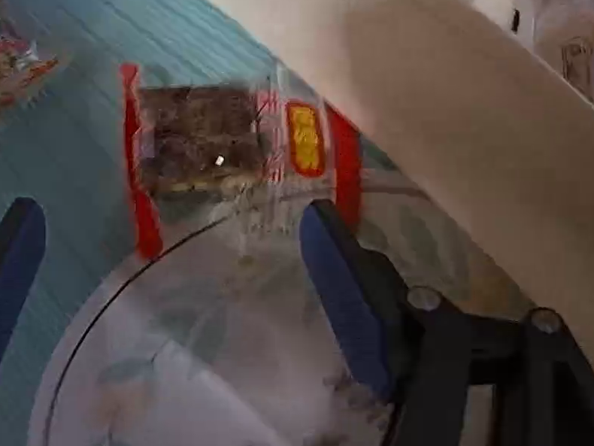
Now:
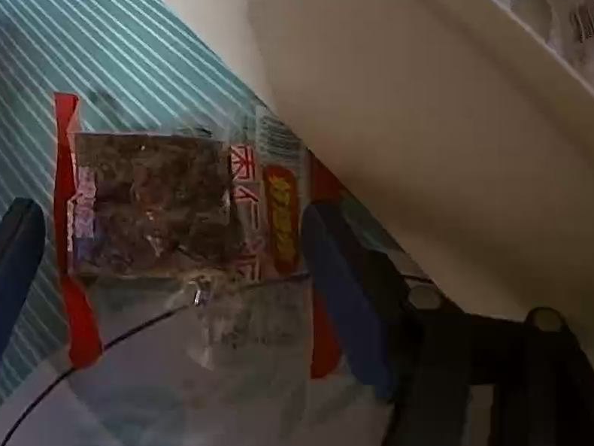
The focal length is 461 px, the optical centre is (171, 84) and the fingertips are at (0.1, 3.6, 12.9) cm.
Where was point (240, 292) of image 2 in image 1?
[268, 188]
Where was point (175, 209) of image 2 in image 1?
[214, 135]
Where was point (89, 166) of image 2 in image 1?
[148, 109]
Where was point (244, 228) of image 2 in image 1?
[269, 146]
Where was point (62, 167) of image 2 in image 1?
[128, 112]
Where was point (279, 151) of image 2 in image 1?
[298, 91]
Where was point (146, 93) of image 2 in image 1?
[190, 58]
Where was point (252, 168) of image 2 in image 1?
[274, 104]
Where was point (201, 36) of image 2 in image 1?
[231, 16]
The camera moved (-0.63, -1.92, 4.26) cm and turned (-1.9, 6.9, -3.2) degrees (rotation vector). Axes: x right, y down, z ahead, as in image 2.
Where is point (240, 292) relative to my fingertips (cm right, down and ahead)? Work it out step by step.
Same point in image 1: (268, 188)
Lens distortion: too large to triangulate
Estimated depth ≈ 11.5 cm
Right of the camera ≈ 1.9 cm
Down from the camera ≈ 5.6 cm
Offset = (right, down, depth) − fingertips = (1.9, 5.6, 11.5) − (0.1, 3.6, 12.9) = (1.8, 2.0, -1.4) cm
Between the fingers? maybe
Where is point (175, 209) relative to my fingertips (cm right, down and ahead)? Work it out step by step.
Same point in image 1: (214, 135)
Lens distortion: small
Without the rotation = (214, 135) rotated by (1.9, -6.9, 3.2) degrees = (156, 120)
Shift in y = 120 − 209 = -89 px
Pixels from centre = 120 − 84 = 36 px
Depth = (focal length × move down − pixels from centre × move ahead) / shift = (461 × (-1.92) − 36 × 4.26) / (-89) = (-885.12 − 153.36) / (-89) = -1038.48 / (-89) = 11.7 cm
Right of the camera = (x − centre x) × depth / focal length = (175 − 171) × 11.7 / 461 = 0.1 cm
Down from the camera = (y − centre y) × depth / focal length = (209 − 84) × 11.7 / 461 = 3.2 cm
Offset = (right, down, depth) − fingertips = (0.1, 3.2, 11.7) − (0.1, 3.6, 12.9) = (0.0, -0.4, -1.2) cm
Between the fingers? yes
